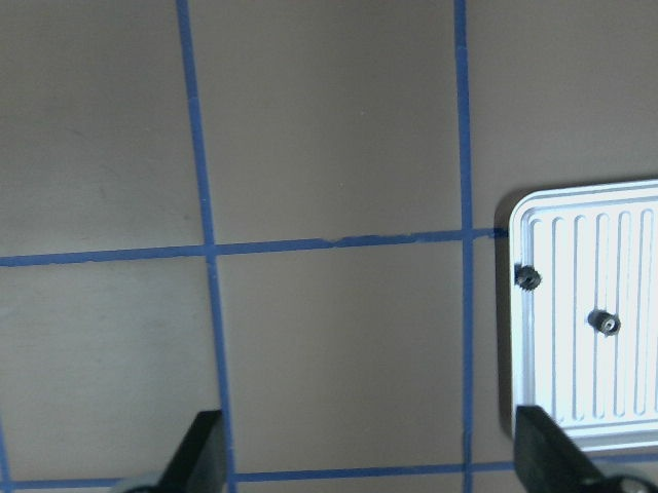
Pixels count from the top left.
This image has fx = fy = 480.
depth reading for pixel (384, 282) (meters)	0.45
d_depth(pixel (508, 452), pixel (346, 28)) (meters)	0.07
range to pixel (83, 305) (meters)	0.46
